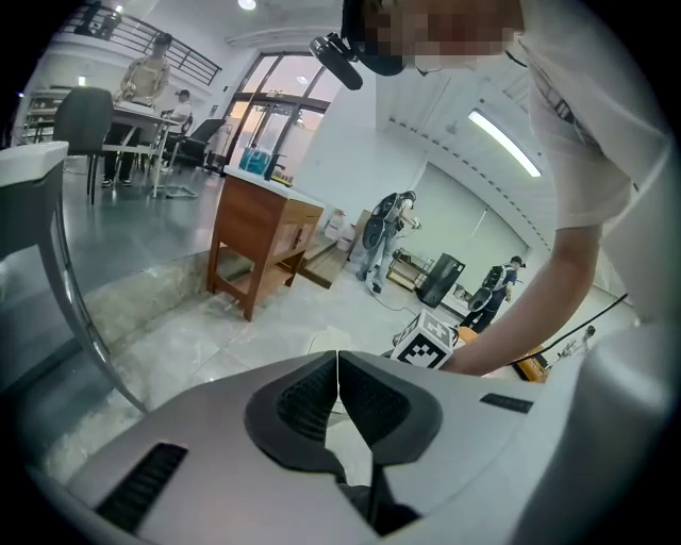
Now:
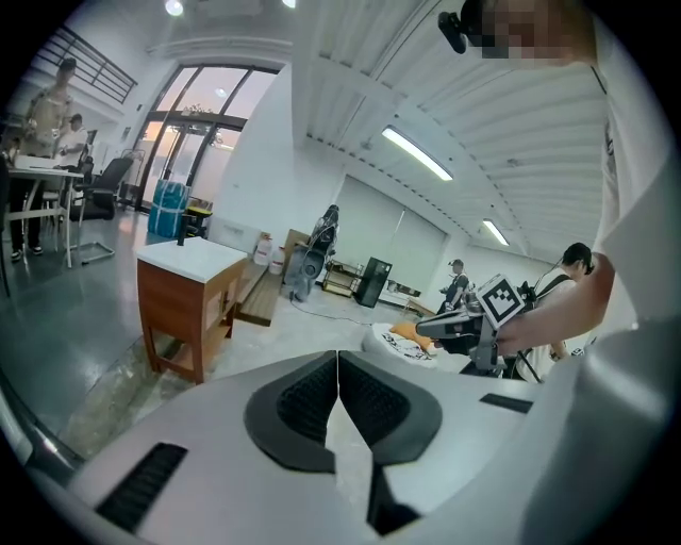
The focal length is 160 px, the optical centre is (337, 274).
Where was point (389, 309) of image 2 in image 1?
[450, 316]
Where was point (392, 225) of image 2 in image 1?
[471, 224]
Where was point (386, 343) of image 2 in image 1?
hidden
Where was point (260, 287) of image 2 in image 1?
[326, 255]
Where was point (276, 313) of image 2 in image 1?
[336, 281]
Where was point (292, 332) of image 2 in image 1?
[348, 301]
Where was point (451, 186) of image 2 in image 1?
[538, 187]
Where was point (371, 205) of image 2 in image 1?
[451, 199]
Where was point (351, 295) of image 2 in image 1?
[414, 290]
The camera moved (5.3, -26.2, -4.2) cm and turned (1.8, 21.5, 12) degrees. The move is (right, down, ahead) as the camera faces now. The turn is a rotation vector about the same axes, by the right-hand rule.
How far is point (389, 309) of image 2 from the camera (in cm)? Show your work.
In image 1: (450, 316)
Lens distortion: too large to triangulate
Depth by eye ≈ 406.1 cm
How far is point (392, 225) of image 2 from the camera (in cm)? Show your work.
In image 1: (471, 224)
Lens distortion: too large to triangulate
Depth by eye ≈ 387.8 cm
